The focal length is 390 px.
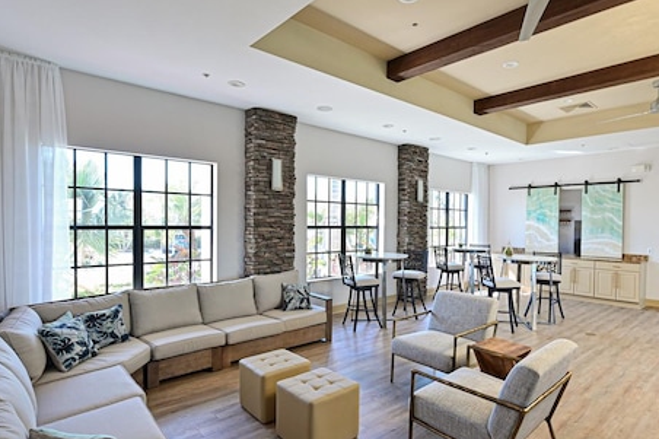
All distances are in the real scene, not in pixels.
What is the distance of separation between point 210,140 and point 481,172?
6636 mm

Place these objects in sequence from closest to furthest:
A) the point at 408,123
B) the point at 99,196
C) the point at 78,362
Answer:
the point at 78,362 < the point at 99,196 < the point at 408,123

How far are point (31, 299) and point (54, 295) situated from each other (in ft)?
0.60

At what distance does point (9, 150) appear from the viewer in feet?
12.9

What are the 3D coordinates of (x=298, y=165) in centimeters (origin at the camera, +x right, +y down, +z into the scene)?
(-42, -81, 609)

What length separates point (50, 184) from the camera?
410 centimetres

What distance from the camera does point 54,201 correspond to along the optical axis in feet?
13.5

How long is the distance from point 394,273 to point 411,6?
4.54 meters

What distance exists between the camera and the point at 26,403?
213cm

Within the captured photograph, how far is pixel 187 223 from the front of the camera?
522cm

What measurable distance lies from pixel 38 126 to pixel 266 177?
2328mm

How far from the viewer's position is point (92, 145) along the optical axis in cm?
448

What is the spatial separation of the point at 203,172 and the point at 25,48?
2.02m

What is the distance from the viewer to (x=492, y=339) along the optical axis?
3.26 metres

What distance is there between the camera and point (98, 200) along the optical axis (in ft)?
15.3

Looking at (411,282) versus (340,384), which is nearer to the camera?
(340,384)

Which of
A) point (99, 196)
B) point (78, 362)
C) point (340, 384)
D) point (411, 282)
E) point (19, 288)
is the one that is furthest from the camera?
point (411, 282)

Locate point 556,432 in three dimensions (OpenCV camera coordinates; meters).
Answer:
(1.74, 1.63, 2.67)

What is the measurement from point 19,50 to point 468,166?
799 centimetres

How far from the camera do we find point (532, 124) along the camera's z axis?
22.4 feet

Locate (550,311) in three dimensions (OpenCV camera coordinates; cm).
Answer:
(352, 146, 564)

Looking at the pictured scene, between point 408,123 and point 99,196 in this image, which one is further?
point 408,123

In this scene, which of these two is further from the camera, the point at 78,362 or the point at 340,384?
the point at 78,362
